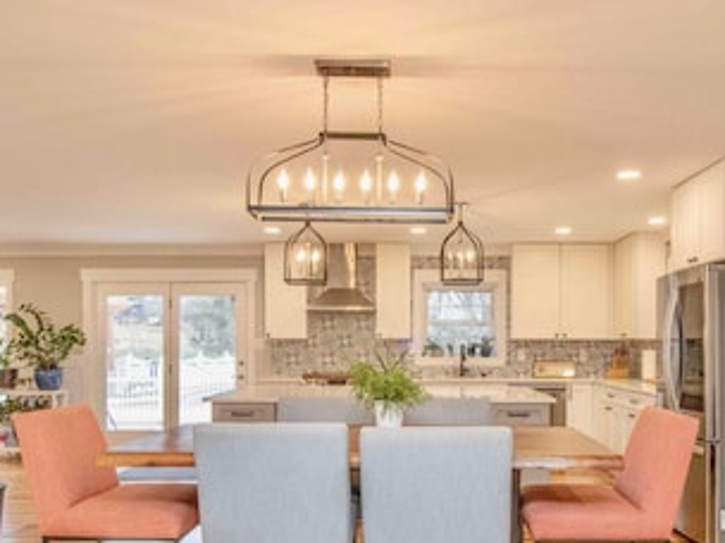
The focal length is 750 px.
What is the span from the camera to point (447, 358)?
7156 mm

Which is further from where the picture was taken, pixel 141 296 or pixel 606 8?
pixel 141 296

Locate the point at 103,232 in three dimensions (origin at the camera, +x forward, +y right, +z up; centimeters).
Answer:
(698, -227, 31)

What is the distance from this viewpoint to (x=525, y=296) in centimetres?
702

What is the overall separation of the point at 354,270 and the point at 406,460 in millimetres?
4884

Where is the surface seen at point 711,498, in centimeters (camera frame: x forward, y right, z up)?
(401, 198, -129)

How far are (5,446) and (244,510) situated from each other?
6.21m

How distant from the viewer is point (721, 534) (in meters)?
3.92

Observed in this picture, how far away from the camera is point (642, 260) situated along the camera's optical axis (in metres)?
6.37

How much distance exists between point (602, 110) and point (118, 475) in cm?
253

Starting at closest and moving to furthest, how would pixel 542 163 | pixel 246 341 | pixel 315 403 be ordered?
pixel 315 403 → pixel 542 163 → pixel 246 341

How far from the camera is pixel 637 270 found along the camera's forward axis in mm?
6410

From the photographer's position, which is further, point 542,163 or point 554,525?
point 542,163

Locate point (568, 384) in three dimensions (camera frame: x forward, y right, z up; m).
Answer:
(6.64, 1.88, -1.04)

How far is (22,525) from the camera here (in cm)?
494

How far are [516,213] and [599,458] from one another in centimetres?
343

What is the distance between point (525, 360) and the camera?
7.23 meters

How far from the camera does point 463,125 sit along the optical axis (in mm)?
3514

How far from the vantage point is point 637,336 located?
643 cm

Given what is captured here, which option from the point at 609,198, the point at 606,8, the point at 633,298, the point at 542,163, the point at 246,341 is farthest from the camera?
the point at 246,341

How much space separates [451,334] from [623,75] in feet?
15.2

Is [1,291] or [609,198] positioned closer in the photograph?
[609,198]

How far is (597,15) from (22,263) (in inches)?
278
